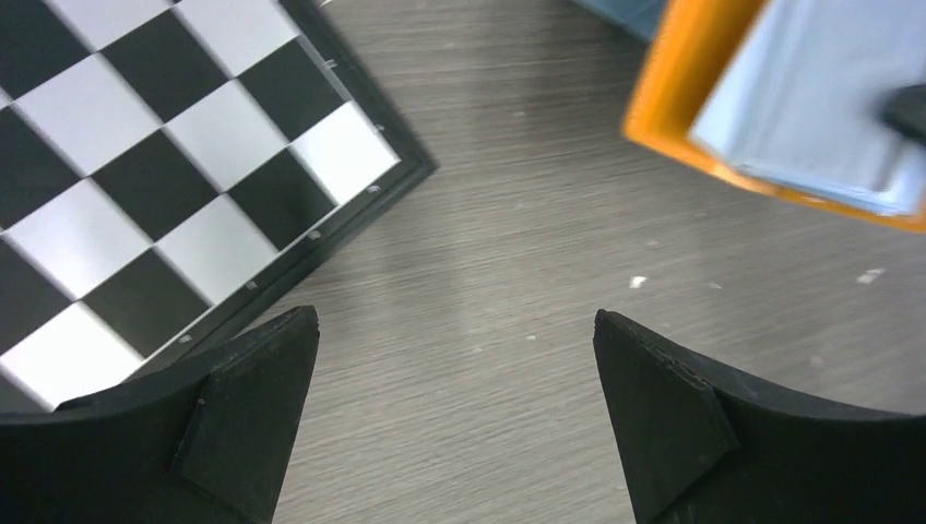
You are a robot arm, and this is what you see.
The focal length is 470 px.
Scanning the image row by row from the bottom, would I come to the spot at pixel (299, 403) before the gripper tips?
yes
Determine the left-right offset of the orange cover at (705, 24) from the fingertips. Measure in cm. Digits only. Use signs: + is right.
10.3
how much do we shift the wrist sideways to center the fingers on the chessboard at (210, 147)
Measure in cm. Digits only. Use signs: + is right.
-10.6
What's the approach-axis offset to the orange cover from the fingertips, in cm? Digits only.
11.5
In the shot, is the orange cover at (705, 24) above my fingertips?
yes
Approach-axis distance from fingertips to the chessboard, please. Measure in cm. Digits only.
8.7
